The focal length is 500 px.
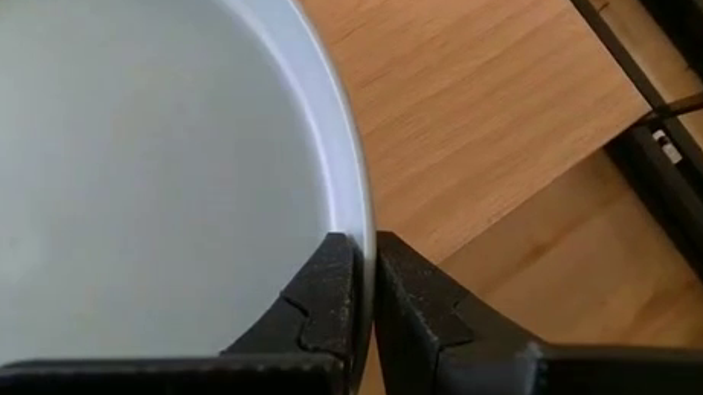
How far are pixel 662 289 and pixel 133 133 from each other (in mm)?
215

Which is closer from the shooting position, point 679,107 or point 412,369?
point 412,369

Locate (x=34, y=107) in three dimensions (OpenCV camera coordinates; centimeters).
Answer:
(-9.0, -2.5, 13.2)

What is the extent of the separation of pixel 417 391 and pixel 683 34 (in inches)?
8.78

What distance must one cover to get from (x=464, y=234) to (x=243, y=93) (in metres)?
0.08

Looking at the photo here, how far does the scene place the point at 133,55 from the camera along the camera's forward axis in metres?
0.13

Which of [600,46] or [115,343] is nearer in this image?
[115,343]

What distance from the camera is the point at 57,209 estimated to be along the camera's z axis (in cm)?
13.0

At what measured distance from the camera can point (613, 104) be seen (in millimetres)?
169

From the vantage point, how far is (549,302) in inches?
8.33

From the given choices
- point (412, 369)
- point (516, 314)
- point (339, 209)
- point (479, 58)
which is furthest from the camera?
point (516, 314)

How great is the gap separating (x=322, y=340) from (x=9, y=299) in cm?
11.1

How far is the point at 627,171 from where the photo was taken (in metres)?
0.21

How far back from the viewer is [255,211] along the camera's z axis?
12.2cm

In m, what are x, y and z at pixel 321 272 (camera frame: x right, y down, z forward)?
(-0.005, 0.012, 0.083)

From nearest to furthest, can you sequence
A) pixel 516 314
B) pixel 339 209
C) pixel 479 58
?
pixel 339 209, pixel 479 58, pixel 516 314

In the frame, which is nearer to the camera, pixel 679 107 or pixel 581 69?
pixel 581 69

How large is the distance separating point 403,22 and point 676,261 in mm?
156

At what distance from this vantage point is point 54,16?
0.13m

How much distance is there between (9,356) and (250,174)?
8.1cm

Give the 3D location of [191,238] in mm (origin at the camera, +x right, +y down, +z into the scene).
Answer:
(-42, 11, 126)

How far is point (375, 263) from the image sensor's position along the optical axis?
9.1 centimetres

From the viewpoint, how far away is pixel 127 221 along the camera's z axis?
129mm
